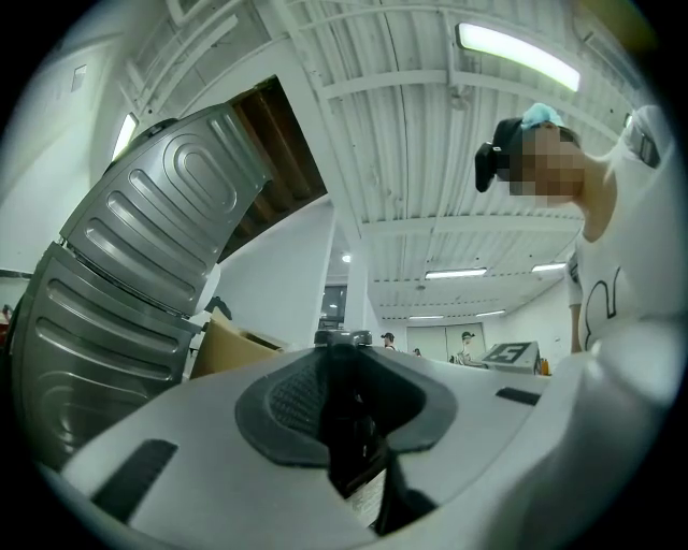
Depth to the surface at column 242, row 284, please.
Around 155.5 cm.
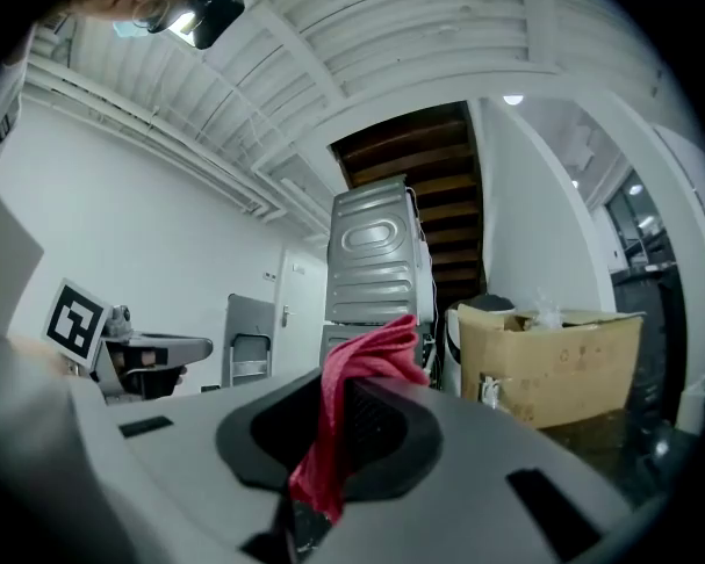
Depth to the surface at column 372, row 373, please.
Around 9.7 cm.
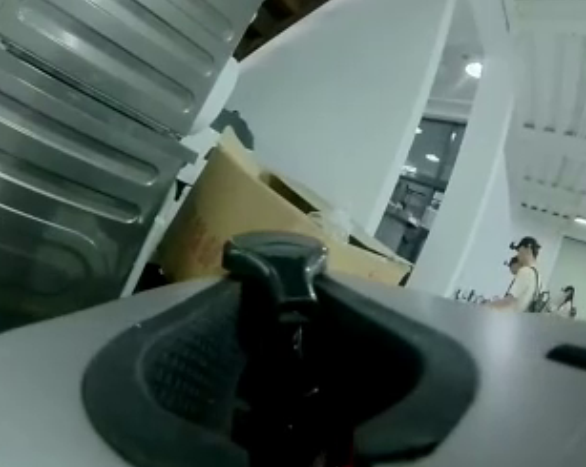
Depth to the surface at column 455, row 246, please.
Around 168.0 cm.
